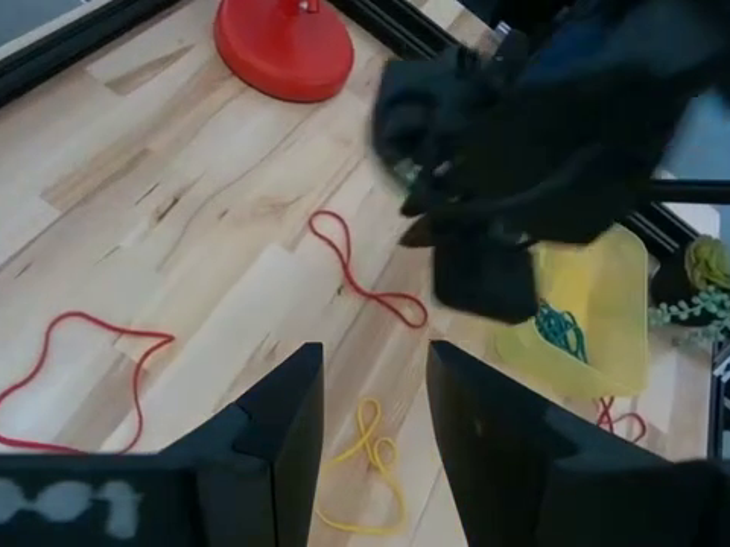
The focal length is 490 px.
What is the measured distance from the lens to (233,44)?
471 mm

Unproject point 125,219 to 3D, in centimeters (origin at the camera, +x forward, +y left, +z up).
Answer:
(37.2, 18.7, 4.2)

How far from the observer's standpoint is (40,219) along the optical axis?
34.4 centimetres

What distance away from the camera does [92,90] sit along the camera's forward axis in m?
0.407

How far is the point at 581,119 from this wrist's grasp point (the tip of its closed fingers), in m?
0.114

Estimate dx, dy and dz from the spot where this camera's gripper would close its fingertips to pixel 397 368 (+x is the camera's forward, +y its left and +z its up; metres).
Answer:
(0.311, -0.024, -0.061)

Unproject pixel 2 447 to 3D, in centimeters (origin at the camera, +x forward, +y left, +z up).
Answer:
(27.9, 21.8, -10.4)

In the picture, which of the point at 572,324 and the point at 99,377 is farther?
the point at 572,324

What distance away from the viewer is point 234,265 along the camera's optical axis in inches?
15.59

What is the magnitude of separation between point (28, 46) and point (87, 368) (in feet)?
0.887

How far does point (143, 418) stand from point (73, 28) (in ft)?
1.117

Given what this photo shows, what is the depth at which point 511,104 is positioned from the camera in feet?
0.568

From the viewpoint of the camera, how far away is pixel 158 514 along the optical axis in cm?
3.5

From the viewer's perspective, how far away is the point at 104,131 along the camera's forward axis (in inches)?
15.56

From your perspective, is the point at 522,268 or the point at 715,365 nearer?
the point at 522,268

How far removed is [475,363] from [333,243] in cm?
35.8

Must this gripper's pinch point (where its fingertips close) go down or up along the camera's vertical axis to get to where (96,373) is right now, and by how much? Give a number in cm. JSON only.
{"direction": "down", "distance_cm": 4.7}

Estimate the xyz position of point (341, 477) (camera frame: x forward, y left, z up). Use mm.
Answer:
(360, 18, -151)

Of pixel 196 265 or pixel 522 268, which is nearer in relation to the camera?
pixel 522 268

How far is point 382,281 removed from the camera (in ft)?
1.484

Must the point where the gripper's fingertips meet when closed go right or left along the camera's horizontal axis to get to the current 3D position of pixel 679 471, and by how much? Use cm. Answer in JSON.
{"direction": "right", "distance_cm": 2.2}

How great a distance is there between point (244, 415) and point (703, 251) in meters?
0.632

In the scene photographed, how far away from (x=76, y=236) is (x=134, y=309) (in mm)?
70

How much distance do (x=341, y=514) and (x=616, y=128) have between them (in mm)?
303

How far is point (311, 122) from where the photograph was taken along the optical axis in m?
0.500

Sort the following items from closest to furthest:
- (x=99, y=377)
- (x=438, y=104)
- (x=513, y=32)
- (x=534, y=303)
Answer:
1. (x=438, y=104)
2. (x=534, y=303)
3. (x=99, y=377)
4. (x=513, y=32)

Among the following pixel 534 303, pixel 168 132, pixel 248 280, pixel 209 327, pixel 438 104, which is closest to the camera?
pixel 438 104
